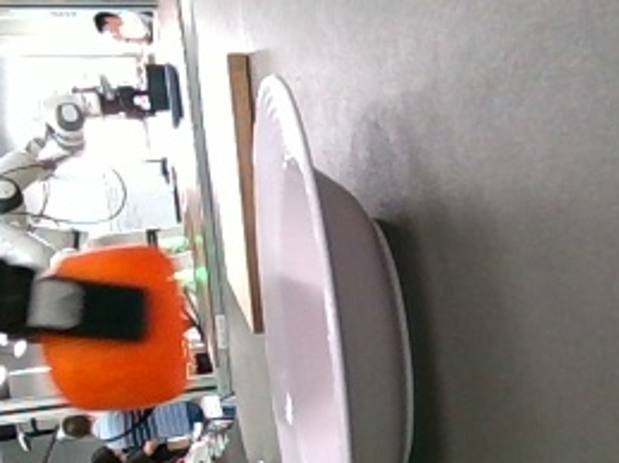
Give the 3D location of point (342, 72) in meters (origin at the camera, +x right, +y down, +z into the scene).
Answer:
(0.015, -0.065, 0.401)

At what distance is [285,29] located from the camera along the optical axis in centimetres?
55.4

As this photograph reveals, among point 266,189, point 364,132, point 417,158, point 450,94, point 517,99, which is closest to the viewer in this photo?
point 517,99

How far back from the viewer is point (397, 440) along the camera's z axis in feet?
1.038

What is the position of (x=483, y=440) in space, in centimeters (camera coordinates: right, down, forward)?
(4.9, 5.9, 25.3)

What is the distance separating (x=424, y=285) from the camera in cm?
30.1

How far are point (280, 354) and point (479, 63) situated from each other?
25.0 centimetres

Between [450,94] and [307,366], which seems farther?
[307,366]

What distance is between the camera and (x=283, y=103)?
1.103 ft

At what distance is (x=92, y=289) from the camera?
432 mm

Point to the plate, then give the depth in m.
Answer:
[338, 354], 0.275 m

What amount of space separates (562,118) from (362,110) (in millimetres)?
187

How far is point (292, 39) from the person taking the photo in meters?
0.528

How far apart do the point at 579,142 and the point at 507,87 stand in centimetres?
3.9

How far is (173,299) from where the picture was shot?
44.5 cm

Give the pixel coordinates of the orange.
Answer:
(118, 375)

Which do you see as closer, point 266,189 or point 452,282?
point 452,282

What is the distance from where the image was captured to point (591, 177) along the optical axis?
6.91 inches

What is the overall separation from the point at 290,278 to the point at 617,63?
11.44 inches
